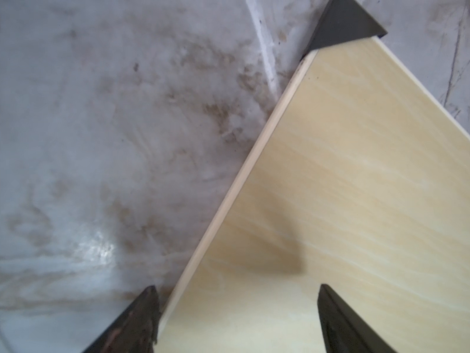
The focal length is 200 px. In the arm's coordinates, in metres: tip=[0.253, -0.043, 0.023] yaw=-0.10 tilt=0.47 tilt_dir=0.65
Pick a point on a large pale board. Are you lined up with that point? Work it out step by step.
Large pale board: pixel (375, 206)
Where the gripper would land: (238, 285)
Offset right in the image ≈ 0.083 m
Offset up in the image ≈ 0.031 m
Image right, in the arm's axes = (cos(yaw), sin(yaw)) = (cos(-0.10), sin(-0.10)) = (0.995, -0.100)
Image up, in the arm's axes = (-sin(yaw), cos(yaw)) = (0.100, 0.995)
Move = offset right × image right + offset up × image up = 0.083 × (0.995, -0.100) + 0.031 × (0.100, 0.995) = (0.086, 0.023) m
Target = tip + move = (0.253, -0.043) + (0.086, 0.023) = (0.339, -0.020) m
Length of the move = √(0.086² + 0.023²) = 0.089 m
Lined up (within 0.02 m)? 0.089 ≥ 0.02, so no
